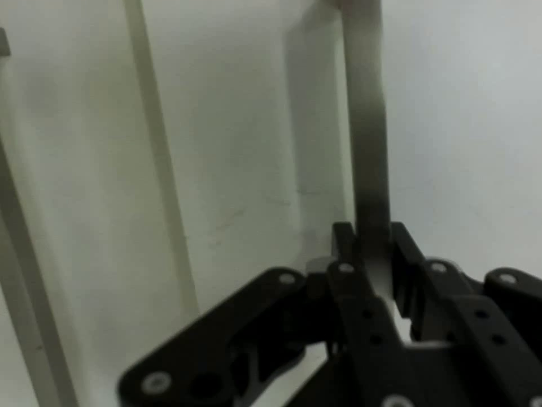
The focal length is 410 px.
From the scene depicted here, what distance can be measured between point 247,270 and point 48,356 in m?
0.109

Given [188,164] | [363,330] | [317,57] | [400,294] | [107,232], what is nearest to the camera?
[363,330]

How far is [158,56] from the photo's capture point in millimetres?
174

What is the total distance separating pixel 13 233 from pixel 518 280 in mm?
203

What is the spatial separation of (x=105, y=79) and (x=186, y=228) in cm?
7.9

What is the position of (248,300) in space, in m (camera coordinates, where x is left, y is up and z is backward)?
(0.006, -0.026, -0.110)

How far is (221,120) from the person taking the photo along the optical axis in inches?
6.89

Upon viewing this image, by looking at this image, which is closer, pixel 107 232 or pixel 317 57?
pixel 317 57

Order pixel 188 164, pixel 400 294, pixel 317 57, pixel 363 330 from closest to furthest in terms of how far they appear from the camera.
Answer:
pixel 363 330 → pixel 400 294 → pixel 317 57 → pixel 188 164

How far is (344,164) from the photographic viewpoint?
172 mm

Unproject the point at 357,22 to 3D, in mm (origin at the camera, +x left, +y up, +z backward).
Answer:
(-28, 57, -130)

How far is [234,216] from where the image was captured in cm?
18.6

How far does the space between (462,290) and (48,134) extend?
197 millimetres

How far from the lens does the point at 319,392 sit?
0.083 m

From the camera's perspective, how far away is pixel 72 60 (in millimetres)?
197

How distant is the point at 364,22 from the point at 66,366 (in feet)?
0.715

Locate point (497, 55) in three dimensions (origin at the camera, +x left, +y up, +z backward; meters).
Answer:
(-0.089, 0.059, -0.160)

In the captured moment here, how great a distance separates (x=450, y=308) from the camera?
9.8 centimetres

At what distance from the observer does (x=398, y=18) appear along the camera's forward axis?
0.527 feet

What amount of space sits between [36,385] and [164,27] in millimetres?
184

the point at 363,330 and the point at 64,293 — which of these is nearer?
the point at 363,330

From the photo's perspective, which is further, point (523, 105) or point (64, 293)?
point (64, 293)

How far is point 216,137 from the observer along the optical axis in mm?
177
